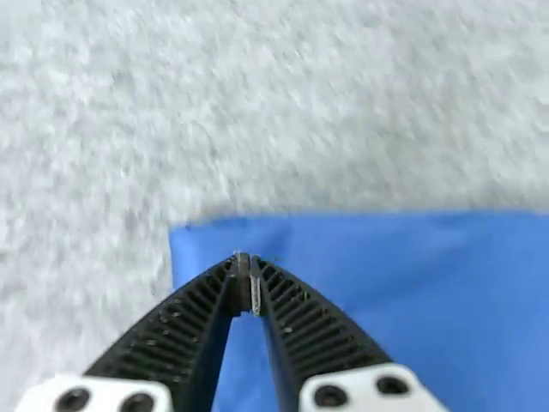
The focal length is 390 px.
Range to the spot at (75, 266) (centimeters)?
Somewhere near 16.5 centimeters.
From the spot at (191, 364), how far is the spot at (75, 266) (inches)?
About 4.1 inches.
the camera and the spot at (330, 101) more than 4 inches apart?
Yes
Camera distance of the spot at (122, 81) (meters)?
It's about 0.173 meters away.
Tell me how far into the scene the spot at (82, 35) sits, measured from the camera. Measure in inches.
I'd estimate 6.8 inches.
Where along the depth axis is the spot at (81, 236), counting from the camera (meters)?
Its depth is about 0.166 meters.
